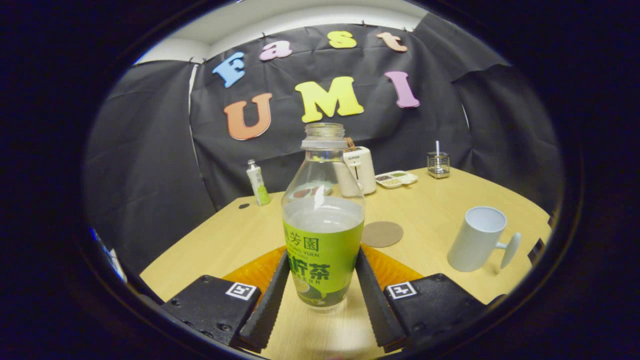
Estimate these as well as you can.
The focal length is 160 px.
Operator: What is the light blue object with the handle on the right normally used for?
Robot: It's a mug, normally used for drinking beverages such as coffee or tea.
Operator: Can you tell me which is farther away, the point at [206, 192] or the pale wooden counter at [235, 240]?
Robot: The point at [206, 192]
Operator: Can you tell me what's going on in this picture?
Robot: A gripper's two jaws are around a clear bottle with a green label on a light wooden table, with a mug and other items nearby and colorful letters on a black curtain behind.
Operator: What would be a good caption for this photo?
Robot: A gripper reaches for a green-labeled bottle beneath colorful letters spelling "Fast UMI".
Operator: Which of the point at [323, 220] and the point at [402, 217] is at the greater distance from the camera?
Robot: The point at [402, 217]
